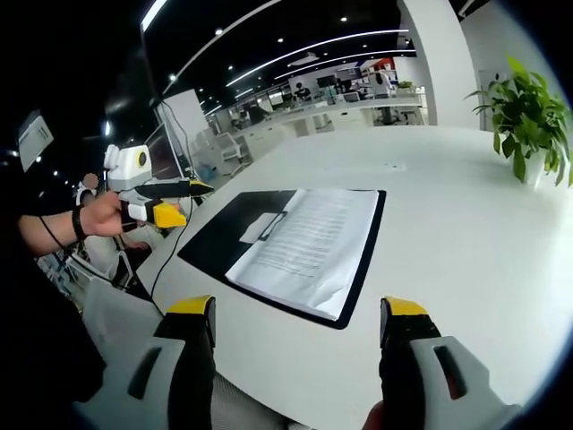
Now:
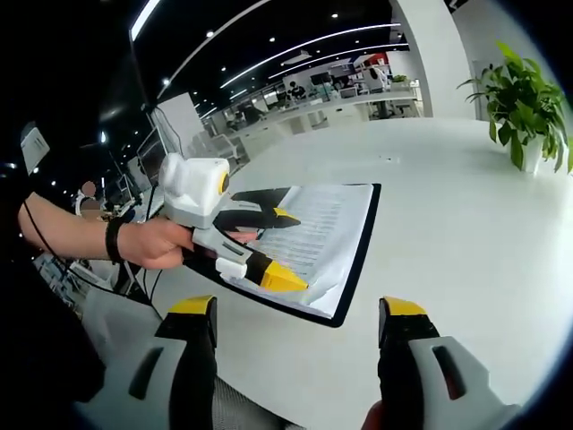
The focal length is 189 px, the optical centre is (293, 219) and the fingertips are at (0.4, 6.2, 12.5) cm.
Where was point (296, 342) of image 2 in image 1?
[299, 342]
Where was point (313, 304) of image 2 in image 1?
[320, 306]
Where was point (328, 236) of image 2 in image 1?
[334, 240]
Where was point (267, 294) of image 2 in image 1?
[272, 295]
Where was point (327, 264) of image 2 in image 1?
[333, 267]
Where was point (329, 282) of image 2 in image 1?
[335, 286]
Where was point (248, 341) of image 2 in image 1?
[252, 341]
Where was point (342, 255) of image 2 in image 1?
[348, 259]
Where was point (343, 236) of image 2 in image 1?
[349, 241]
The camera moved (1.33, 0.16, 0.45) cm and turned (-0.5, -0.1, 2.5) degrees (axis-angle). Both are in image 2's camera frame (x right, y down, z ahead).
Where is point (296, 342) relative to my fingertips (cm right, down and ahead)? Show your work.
In image 1: (299, 342)
Lens distortion: too large to triangulate
Depth by eye ≈ 19.5 cm
Right of the camera ≈ 0.4 cm
Down from the camera ≈ 15.0 cm
From the fingertips = (right, down, depth) - fingertips = (0.4, 15.0, 19.5) - (0.4, 6.2, 12.5) = (0.0, 8.8, 7.0) cm
If I closed now, would that point be between the fingertips? no
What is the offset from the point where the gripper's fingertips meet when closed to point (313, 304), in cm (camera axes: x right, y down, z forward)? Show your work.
In image 1: (320, 306)
Lens distortion: too large to triangulate
Depth by eye ≈ 21.7 cm
Right of the camera ≈ 2.5 cm
Down from the camera ≈ 10.5 cm
From the fingertips = (right, down, depth) - fingertips = (2.5, 10.5, 21.7) - (0.4, 6.2, 12.5) = (2.1, 4.3, 9.2) cm
If I closed now, would that point be between the fingertips? no
